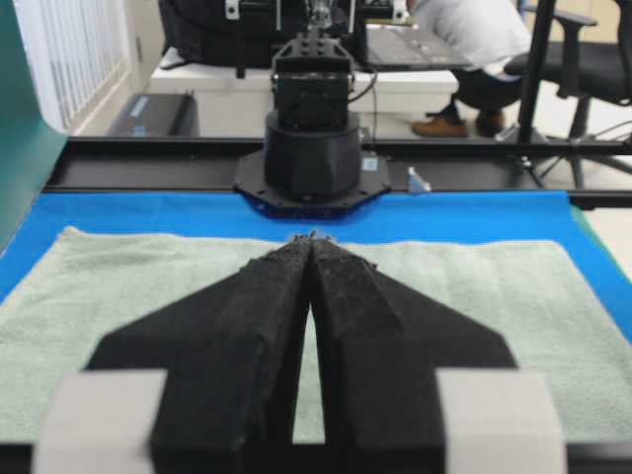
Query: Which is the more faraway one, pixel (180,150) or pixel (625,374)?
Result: The farther one is pixel (180,150).
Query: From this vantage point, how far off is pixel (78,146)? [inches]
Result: 31.6 inches, roughly.
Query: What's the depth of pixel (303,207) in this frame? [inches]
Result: Looks like 25.5 inches.
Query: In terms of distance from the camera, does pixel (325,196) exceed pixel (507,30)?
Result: No
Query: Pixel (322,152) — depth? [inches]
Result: Close to 25.0 inches.
